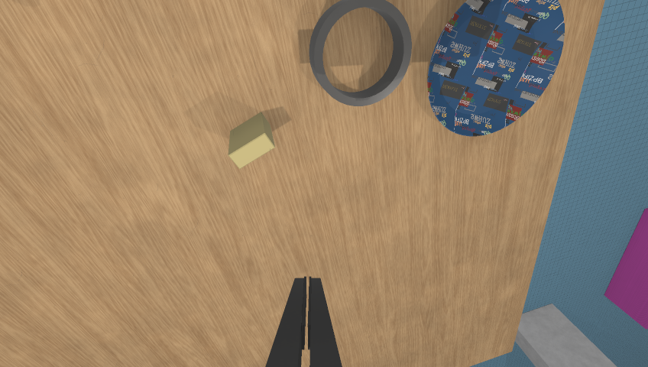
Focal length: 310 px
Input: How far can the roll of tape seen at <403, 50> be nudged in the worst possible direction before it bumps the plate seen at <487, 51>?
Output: Around 25 mm.
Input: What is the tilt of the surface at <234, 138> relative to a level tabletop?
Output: Around 90 deg.
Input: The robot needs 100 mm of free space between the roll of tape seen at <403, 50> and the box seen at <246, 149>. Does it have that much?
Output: No.
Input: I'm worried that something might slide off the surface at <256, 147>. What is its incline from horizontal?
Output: Around 0 deg.
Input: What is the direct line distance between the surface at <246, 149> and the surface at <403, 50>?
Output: Around 168 mm.
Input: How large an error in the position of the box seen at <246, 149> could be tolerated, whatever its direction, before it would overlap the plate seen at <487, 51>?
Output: Around 162 mm.
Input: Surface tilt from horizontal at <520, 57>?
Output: Around 0 deg.
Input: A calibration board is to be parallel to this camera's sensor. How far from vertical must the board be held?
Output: Around 57 deg.
